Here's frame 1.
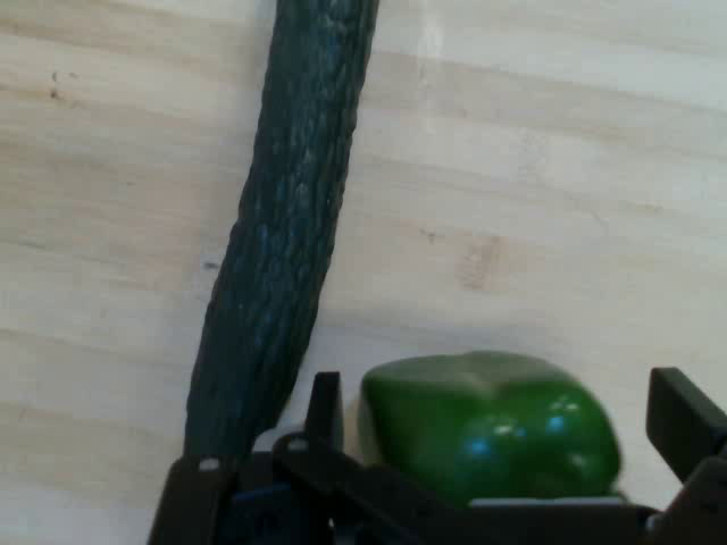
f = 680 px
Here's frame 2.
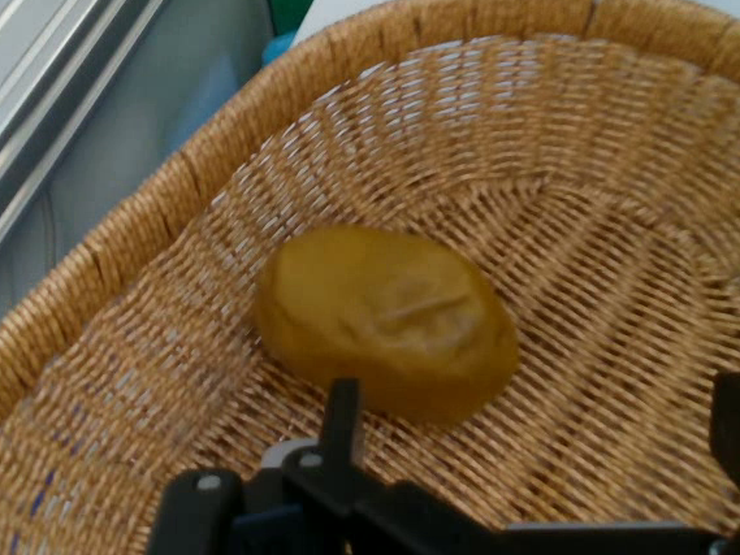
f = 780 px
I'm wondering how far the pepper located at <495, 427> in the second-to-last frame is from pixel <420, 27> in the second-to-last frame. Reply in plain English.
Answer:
A string stretched from pixel <420, 27> in the second-to-last frame to the pepper located at <495, 427> in the second-to-last frame would measure 197 mm.
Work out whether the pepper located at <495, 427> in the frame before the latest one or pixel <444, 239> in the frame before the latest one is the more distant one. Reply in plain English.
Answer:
In terms of distance to the camera, between the pepper located at <495, 427> in the frame before the latest one and pixel <444, 239> in the frame before the latest one the larger belongs to pixel <444, 239> in the frame before the latest one.
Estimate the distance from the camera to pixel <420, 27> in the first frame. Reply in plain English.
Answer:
The camera sees pixel <420, 27> in the first frame at a depth of 294 mm.
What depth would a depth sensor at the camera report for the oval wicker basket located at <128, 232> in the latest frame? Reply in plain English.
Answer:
The camera depth at the oval wicker basket located at <128, 232> in the latest frame is 253 mm.
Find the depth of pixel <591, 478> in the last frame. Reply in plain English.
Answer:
As far as I can tell, pixel <591, 478> in the last frame is 275 mm from the camera.
